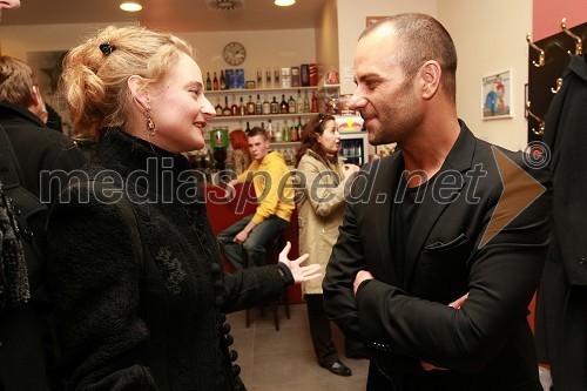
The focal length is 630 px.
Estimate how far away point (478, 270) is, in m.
1.841
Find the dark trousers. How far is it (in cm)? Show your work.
Pixel: (321, 330)
Opposite edges: (312, 295), (329, 364)
Size in the image = √((329 − 312)² + (364 − 295)²) = 71 px
Physical size ≈ 39.8 cm
Distance = focal length × physical size ÷ size in the image = 630 × 39.8 ÷ 71 = 353.2 cm
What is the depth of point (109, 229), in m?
1.774
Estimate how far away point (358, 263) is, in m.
2.088
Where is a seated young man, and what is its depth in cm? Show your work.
Pixel: (267, 207)
Opposite edges: (242, 268), (264, 130)
Size in the image = √((264 − 242)² + (268 − 130)²) = 140 px
Physical size ≈ 87.4 cm
Distance = focal length × physical size ÷ size in the image = 630 × 87.4 ÷ 140 = 393.3 cm
